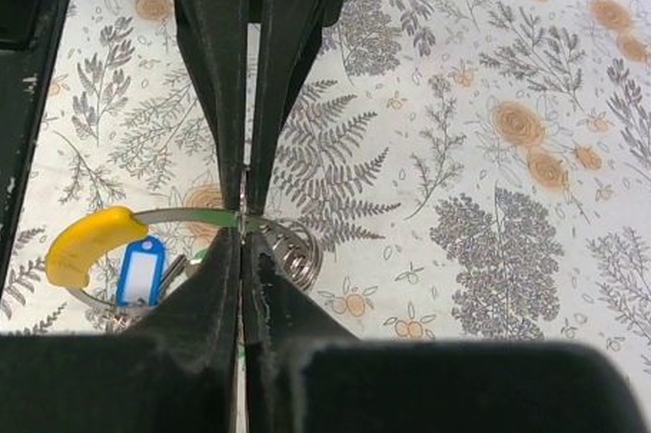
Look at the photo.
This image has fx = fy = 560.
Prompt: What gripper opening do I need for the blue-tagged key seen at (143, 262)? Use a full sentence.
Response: The blue-tagged key seen at (143, 262) measures 2.2 centimeters across.

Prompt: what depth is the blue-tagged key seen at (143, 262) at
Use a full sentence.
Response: From the lens, the blue-tagged key seen at (143, 262) is about 31.6 centimeters away.

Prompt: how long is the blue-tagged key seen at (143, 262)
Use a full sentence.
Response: The maximum extent of the blue-tagged key seen at (143, 262) is roughly 3.8 centimeters.

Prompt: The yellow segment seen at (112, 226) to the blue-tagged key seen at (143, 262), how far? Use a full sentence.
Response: From the yellow segment seen at (112, 226) to the blue-tagged key seen at (143, 262) it is 14.2 centimeters.

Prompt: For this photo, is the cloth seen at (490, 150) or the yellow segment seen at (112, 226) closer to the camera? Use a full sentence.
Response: Comparing how far the cloth seen at (490, 150) and the yellow segment seen at (112, 226) are from the camera, the nearer is the yellow segment.

